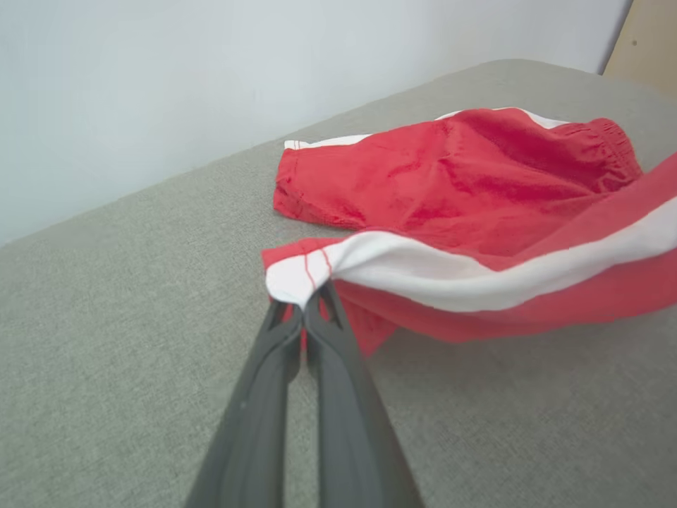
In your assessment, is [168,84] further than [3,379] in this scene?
Yes

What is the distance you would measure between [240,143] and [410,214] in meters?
0.404

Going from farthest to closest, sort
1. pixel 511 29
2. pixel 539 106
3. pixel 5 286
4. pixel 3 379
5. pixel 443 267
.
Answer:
pixel 511 29, pixel 539 106, pixel 5 286, pixel 3 379, pixel 443 267

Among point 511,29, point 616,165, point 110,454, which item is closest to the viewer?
point 110,454

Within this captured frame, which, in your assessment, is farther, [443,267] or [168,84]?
[168,84]

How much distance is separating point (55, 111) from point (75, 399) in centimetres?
39.7

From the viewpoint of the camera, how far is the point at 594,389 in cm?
19.6

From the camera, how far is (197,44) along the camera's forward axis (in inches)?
18.27

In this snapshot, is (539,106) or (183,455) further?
(539,106)

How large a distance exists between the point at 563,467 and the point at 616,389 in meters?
0.060

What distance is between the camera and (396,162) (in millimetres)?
322

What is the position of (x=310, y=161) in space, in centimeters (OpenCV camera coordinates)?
(-2.6, -8.8, 33.0)

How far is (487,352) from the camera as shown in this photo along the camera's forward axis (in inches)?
8.09

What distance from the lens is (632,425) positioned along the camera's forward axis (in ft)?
0.604

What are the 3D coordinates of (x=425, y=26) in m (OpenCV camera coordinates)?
(0.170, -0.445, 0.702)

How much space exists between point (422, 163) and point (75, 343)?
0.311m

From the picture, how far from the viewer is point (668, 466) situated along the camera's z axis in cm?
17.1

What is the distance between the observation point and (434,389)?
189 mm

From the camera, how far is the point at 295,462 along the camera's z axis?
0.517ft

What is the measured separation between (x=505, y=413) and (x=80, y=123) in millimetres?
547

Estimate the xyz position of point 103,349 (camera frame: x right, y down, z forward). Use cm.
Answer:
(-14.8, 6.1, 19.8)

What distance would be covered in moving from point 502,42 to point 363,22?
438mm

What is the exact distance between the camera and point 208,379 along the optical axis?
0.606ft
